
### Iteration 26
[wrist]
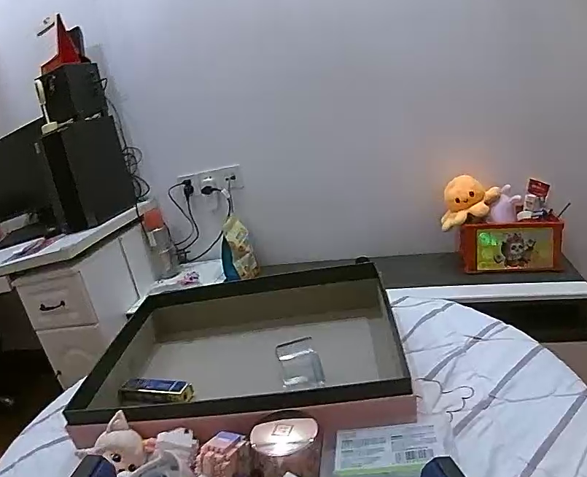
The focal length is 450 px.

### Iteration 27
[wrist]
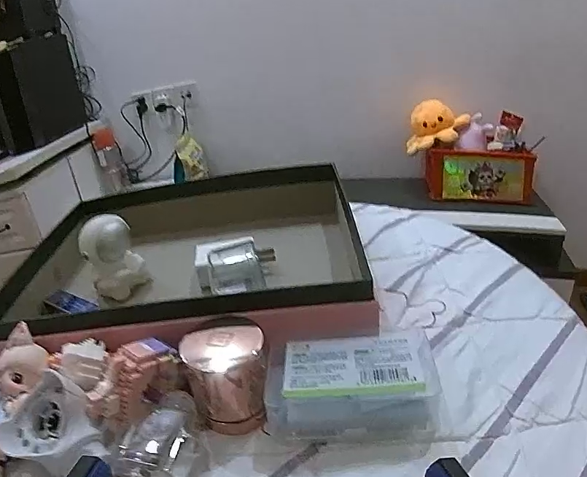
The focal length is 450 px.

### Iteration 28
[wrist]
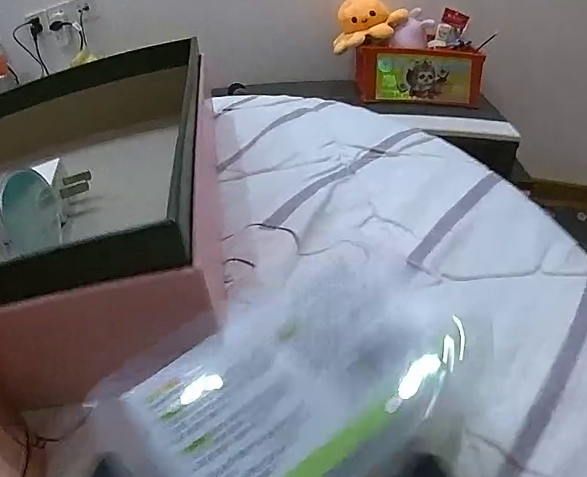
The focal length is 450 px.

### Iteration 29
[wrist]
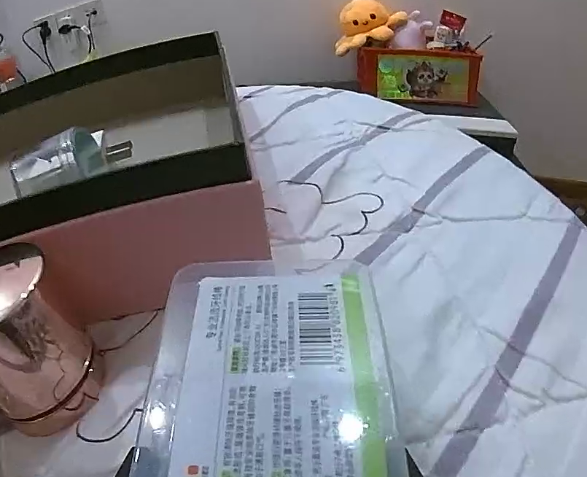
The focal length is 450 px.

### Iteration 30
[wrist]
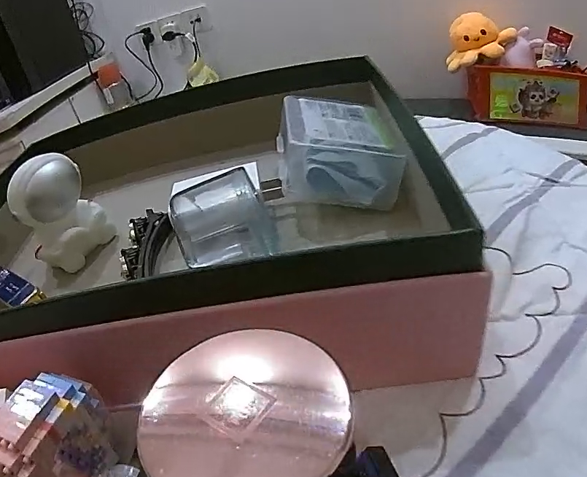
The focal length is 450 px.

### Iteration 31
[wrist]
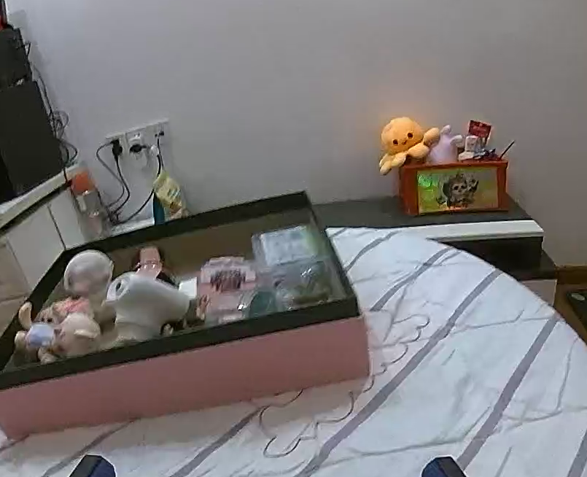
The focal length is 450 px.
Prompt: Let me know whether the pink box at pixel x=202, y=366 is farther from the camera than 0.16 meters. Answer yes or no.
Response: yes

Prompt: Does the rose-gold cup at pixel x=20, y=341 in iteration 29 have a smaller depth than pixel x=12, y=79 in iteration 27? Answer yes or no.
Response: yes

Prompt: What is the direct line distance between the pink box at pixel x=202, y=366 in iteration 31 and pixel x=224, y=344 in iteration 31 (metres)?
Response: approximately 0.02 meters

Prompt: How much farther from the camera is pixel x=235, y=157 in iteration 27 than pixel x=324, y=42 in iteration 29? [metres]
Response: 0.27 meters

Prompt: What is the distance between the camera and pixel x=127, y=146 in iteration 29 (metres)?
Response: approximately 0.26 meters

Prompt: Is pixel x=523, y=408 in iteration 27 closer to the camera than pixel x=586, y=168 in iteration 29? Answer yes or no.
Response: yes

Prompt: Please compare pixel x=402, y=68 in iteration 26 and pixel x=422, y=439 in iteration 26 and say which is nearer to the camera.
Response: pixel x=422, y=439 in iteration 26

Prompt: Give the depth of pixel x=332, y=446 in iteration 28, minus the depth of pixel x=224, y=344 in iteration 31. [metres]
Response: -0.18 meters

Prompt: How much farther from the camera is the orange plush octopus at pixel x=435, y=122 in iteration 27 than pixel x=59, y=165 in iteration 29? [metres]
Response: 1.08 meters

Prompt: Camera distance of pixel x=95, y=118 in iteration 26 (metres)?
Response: approximately 1.45 meters

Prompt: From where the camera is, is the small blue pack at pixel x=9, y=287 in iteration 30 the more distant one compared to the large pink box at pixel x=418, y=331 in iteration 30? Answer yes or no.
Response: yes

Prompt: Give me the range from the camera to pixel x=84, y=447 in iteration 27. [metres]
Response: approximately 0.19 meters

